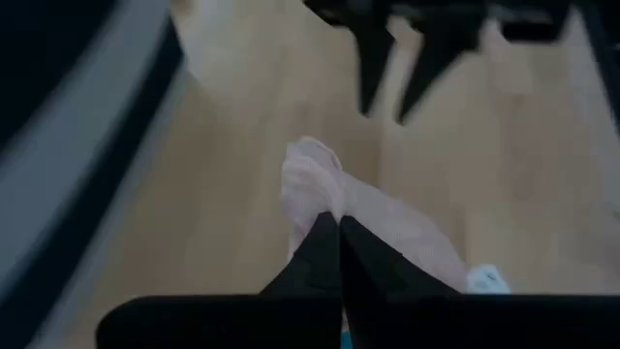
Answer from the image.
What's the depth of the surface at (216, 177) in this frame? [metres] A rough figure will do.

0.34 metres.

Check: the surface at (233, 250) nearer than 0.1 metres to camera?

No.

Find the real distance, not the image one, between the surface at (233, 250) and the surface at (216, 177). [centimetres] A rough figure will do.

8 centimetres.

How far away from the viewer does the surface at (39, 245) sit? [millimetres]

221 millimetres.

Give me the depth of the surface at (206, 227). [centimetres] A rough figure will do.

31 centimetres.

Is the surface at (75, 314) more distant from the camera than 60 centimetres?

No.

